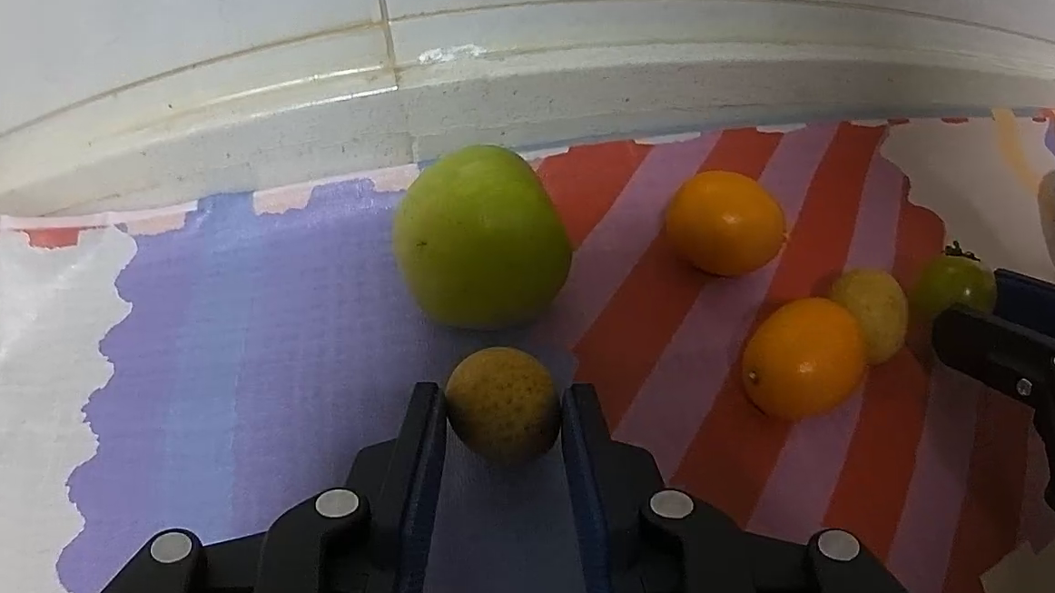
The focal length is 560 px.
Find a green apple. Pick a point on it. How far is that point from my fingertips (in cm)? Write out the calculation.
Where the fingertips would meet: pixel (501, 403), depth: about 13.1 cm
Green apple: pixel (481, 245), depth: about 13.2 cm
Ahead = object depth - fingertip depth = 13.2 - 13.1 = 0.1 cm
Right of the fingertips: about -0.5 cm
Down from the fingertips: about -3.8 cm
Total distance = sqrt(ahead^2 + right^2 + down^2) = sqrt(0.1^2 + (-0.5)^2 + (-3.8)^2) = 3.8 cm
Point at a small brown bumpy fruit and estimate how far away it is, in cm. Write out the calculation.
Location: (501, 397)
Edge pixels: (492, 348), (513, 464)
Span in the image = sqrt((513 - 492)^2 + (464 - 348)^2) = 118 px
Physical span: about 2.5 cm
Depth = focal length * physical span / span in the image = 560 * 2.5 / 118 = 11.9 cm
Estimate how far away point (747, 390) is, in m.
0.130
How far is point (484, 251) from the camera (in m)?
0.132
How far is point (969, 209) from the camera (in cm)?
18.2
